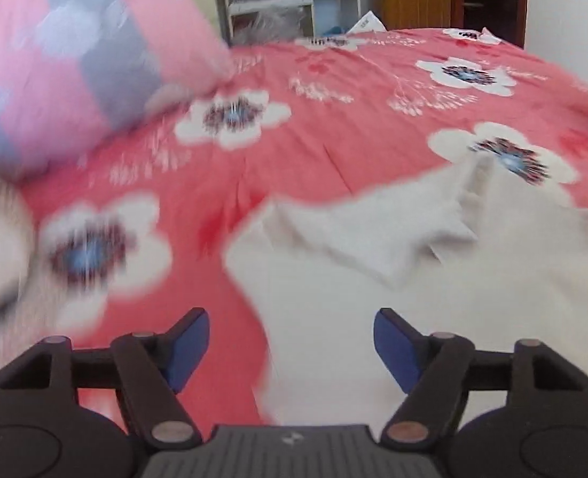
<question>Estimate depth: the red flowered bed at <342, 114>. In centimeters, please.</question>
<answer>68.6</answer>
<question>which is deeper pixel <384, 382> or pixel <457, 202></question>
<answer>pixel <457, 202></answer>
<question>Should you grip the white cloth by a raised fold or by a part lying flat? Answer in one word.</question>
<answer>Fold</answer>
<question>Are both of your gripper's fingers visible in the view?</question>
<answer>Yes, both of my gripper's fingers are visible.</answer>
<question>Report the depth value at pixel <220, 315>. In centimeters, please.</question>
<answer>37.5</answer>
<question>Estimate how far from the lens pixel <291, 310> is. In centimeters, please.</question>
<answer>36.1</answer>
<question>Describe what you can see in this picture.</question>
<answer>A crumpled white cloth lies on a red bedcover with large white flowers, with a pink and grey-blue pillow-like item at the upper left and my black gripper with blue tips in the foreground.</answer>
